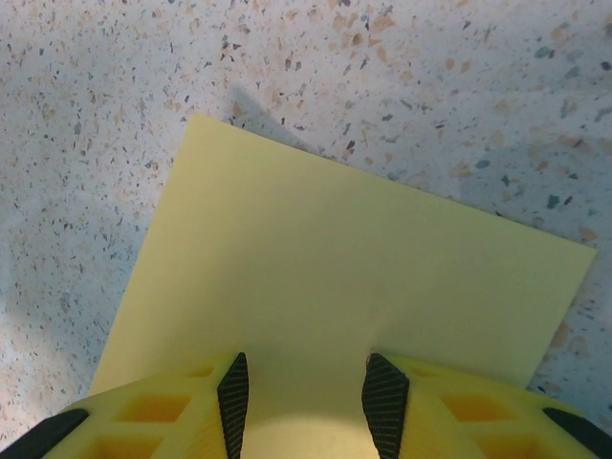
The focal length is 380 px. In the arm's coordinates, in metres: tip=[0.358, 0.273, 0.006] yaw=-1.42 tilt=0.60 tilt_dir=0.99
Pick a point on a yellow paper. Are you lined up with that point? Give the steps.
Yellow paper: pixel (294, 258)
Going straight down, the gripper lands at: (318, 367)
Error right in the picture ~ -0.007 m
Error up in the picture ~ 0.027 m
Picture right, in the arm's axes = (cos(yaw), sin(yaw)) = (cos(-1.42), sin(-1.42)) = (0.150, -0.989)
Picture up, in the arm's axes = (-sin(yaw), cos(yaw)) = (0.989, 0.150)
Move = error right * picture right + error up * picture up = -0.007 * (0.150, -0.989) + 0.027 * (0.989, 0.150) = (0.026, 0.011) m
Goal = tip + move = (0.358, 0.273) + (0.026, 0.011) = (0.384, 0.284) m
Length of the move = sqrt(0.026**2 + 0.011**2) = 0.028 m
Lined up (within 0.02 m)? 0.028 >= 0.02, so no
